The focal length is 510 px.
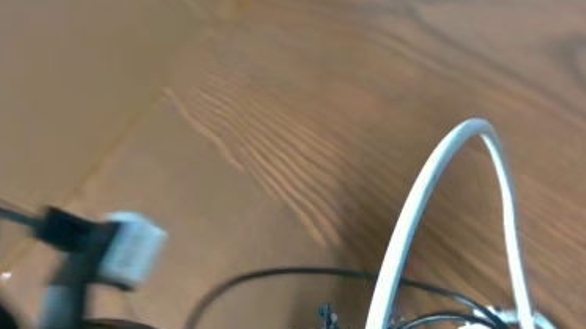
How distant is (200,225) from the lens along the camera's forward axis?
1.866 ft

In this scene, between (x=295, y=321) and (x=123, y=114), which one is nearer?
(x=295, y=321)

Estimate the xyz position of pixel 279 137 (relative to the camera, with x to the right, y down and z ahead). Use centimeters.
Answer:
(-1.3, -2.8, 56.5)

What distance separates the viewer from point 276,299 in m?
0.451

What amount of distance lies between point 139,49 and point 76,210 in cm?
24.8

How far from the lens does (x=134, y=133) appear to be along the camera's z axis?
77.1 centimetres

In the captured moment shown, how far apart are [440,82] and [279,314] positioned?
0.832 feet

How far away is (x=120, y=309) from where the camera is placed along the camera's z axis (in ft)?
1.908

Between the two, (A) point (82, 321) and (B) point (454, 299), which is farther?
(B) point (454, 299)

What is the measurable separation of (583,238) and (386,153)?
0.615 ft

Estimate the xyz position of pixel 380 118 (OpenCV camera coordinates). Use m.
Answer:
(0.085, -0.043, 0.487)

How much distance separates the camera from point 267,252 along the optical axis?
487mm

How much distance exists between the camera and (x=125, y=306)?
0.577 metres

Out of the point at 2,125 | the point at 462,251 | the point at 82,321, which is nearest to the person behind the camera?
the point at 82,321

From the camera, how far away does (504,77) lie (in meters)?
0.423

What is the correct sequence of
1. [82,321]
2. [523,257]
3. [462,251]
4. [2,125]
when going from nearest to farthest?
[82,321] < [523,257] < [462,251] < [2,125]

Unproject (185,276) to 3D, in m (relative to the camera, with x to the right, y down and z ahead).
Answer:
(-0.111, 0.117, 0.542)

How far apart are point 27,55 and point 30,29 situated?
35 millimetres

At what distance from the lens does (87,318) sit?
0.285 meters

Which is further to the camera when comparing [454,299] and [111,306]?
[111,306]

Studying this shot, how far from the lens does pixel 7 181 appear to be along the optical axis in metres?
0.764

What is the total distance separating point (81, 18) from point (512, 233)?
624 millimetres

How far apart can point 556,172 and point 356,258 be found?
0.170 m
